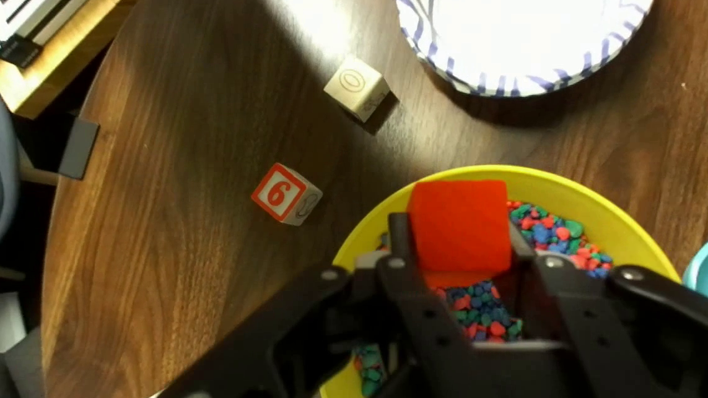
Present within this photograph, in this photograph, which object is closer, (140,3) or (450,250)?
(450,250)

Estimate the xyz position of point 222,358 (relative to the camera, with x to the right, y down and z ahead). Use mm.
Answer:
(-26, 32, 92)

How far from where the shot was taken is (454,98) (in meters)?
0.309

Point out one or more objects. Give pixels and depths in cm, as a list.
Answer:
- orange block [460, 222]: 14.9 cm

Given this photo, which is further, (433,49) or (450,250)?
(433,49)

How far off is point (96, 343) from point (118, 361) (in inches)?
1.03

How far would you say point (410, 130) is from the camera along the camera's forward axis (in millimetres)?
315

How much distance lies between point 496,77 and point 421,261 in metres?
0.157

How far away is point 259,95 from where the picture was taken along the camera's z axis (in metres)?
0.352

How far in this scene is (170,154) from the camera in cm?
36.9

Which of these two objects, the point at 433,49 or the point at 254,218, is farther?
the point at 254,218

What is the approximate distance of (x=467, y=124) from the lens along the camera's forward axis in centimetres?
30.4

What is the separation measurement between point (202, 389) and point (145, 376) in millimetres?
312

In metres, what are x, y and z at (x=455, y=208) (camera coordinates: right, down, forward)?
(0.034, 0.003, 0.150)

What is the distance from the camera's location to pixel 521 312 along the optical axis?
0.142 meters

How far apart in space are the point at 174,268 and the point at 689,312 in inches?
13.06

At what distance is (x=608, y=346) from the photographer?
8.7 centimetres

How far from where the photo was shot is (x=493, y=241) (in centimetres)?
14.7
